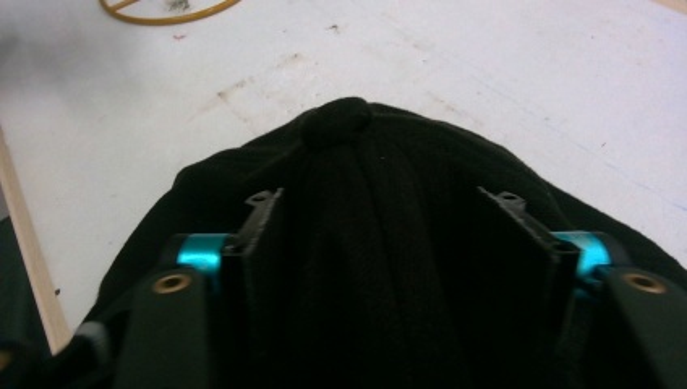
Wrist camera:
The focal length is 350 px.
Which one is more in the foreground, the spot at pixel (415, 98) or the spot at pixel (554, 315)?
the spot at pixel (554, 315)
i need the depth for the spot at pixel (407, 148)
0.122 m
Can you tell me which is farther away, the spot at pixel (527, 195) or the spot at pixel (571, 76)?
the spot at pixel (571, 76)
How far does the spot at pixel (488, 54) lie from the point of view of this shot?
0.282 m
Give the depth of the spot at pixel (373, 146) relative to the camera.
0.114 m
The spot at pixel (415, 98) is how far from the spot at pixel (527, 195)?
0.168 m
